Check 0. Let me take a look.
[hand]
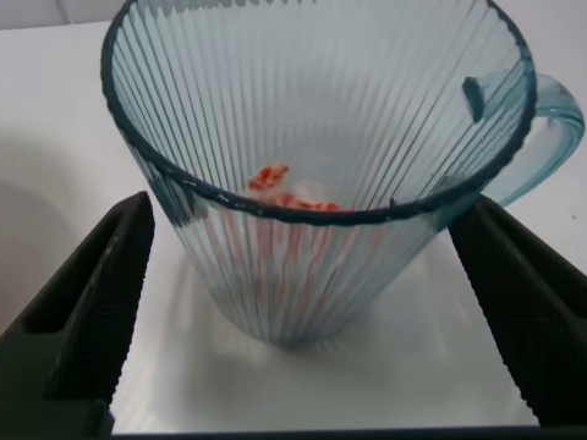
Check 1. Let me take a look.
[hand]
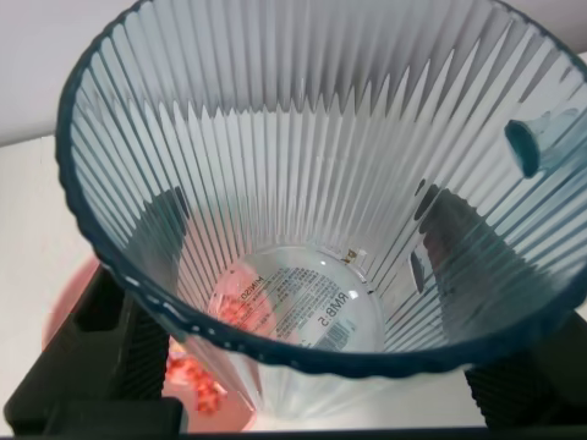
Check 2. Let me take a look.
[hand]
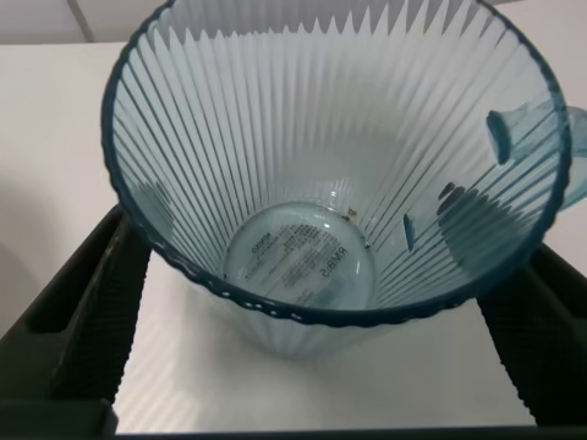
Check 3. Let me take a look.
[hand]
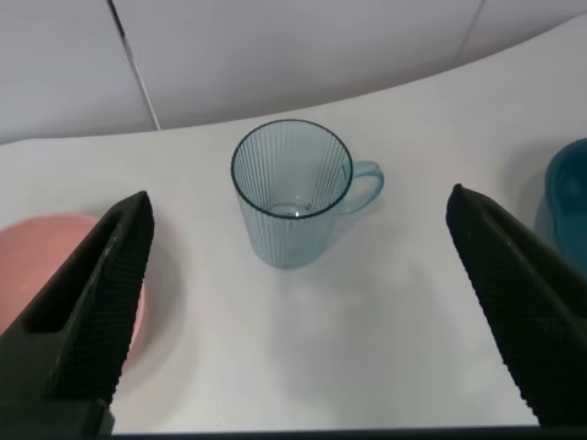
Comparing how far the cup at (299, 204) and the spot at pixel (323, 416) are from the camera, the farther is the cup at (299, 204).
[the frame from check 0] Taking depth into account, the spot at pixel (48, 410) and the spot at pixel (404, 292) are 5.4 inches apart.
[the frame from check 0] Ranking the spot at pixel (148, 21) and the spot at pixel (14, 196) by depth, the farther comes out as the spot at pixel (14, 196).
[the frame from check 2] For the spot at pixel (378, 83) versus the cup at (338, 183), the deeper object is the cup at (338, 183).
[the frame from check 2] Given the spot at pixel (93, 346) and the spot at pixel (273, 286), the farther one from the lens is the spot at pixel (273, 286).
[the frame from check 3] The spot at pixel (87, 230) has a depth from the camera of 11.5 inches.
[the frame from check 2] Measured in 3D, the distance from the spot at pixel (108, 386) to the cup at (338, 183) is 4.3 inches.
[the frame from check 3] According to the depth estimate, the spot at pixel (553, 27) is 20.9 inches from the camera.
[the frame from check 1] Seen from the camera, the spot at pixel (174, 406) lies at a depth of 2.4 inches.
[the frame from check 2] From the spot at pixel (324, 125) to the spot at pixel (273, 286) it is 2.5 inches.
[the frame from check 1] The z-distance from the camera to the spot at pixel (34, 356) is 12.0 inches.
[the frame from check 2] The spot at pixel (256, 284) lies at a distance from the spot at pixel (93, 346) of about 3.3 inches.
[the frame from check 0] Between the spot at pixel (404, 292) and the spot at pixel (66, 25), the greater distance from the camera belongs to the spot at pixel (66, 25).
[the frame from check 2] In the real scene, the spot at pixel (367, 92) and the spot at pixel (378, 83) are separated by 0.2 inches, point to point.
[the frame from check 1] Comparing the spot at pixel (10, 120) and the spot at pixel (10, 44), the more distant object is the spot at pixel (10, 120).
